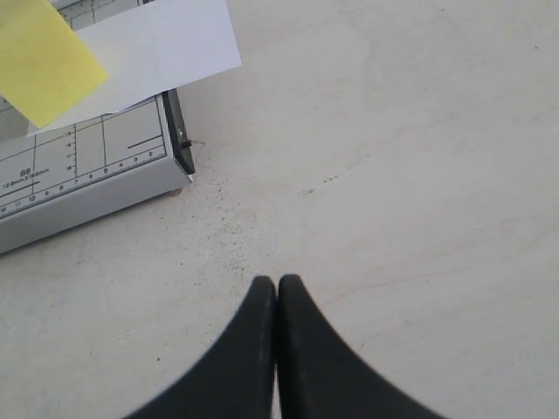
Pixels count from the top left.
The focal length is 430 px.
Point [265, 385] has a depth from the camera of 6.8 cm.
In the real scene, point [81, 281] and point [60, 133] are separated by 10.4 cm, point to point.
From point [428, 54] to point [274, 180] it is 14.2 cm.
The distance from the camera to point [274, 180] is 28.6 cm.
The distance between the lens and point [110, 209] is 29.4 cm.
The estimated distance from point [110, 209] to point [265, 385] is 25.2 cm.
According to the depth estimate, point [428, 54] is 30.7 cm from the camera.
